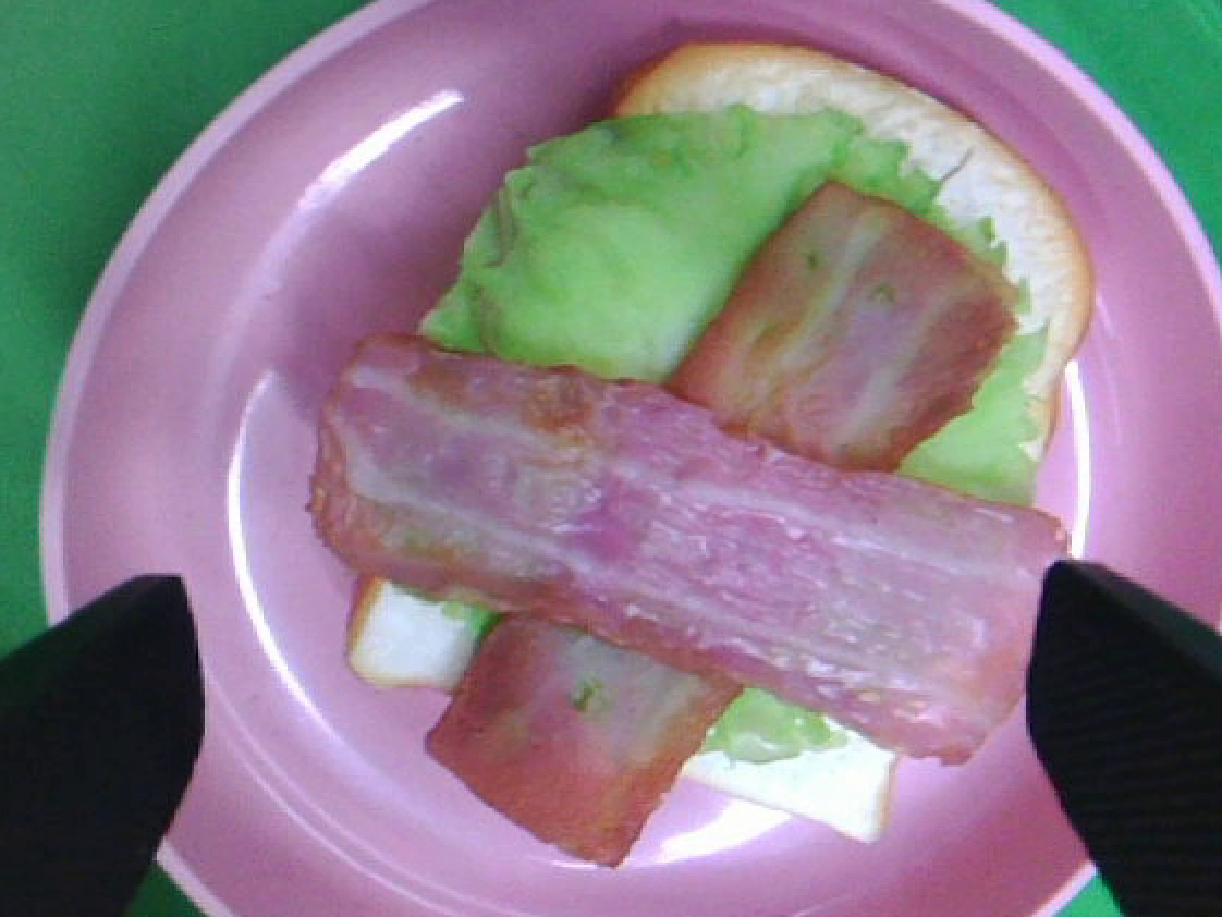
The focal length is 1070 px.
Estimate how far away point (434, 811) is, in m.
0.217
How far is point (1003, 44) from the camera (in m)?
0.175
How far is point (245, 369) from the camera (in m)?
0.192
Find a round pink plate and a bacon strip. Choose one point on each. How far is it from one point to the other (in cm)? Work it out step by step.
Round pink plate: pixel (306, 229), depth ≈ 18.8 cm
Bacon strip: pixel (558, 495), depth ≈ 17.8 cm
Difference across the image ≈ 6.3 cm
Depth difference = 18.8 − 17.8 = 1.0 cm
Straight-line distance = √(difference across the image² + depth difference²) = √(6.3² + 1.0²) = 6.4 cm
